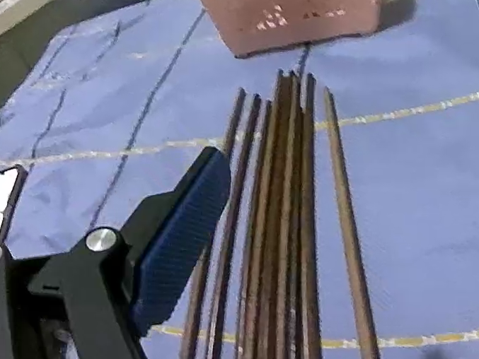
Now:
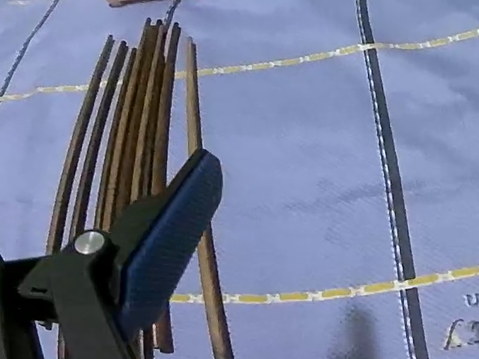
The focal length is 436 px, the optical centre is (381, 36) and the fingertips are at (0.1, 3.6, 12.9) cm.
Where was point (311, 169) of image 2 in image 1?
[462, 214]
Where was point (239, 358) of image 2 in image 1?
out of view
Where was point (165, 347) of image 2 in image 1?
out of view
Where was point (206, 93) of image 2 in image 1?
[349, 143]
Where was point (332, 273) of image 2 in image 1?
out of view
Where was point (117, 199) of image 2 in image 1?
[265, 251]
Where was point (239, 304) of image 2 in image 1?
[395, 348]
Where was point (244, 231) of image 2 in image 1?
[400, 277]
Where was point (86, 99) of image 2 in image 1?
[222, 152]
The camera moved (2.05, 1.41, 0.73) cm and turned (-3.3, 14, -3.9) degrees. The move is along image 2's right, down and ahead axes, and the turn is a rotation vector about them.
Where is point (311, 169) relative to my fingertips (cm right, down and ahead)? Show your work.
Match in image 1: (462, 214)
Lens distortion: too large to triangulate
Estimated depth: about 22.2 cm
Right of the camera: about -3.7 cm
Down from the camera: about 7.1 cm
Offset = (right, down, depth) - fingertips = (-3.7, 7.1, 22.2) - (0.1, 3.6, 12.9) = (-3.8, 3.5, 9.3) cm
Between the fingers? no
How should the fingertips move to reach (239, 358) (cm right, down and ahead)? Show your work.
Match in image 1: out of view, so can't triangulate
Estimated depth: about 14.8 cm
Right of the camera: about -6.4 cm
Down from the camera: about 14.5 cm
Offset = (right, down, depth) - fingertips = (-6.4, 14.5, 14.8) - (0.1, 3.6, 12.9) = (-6.5, 10.9, 1.9) cm
Between the fingers? no
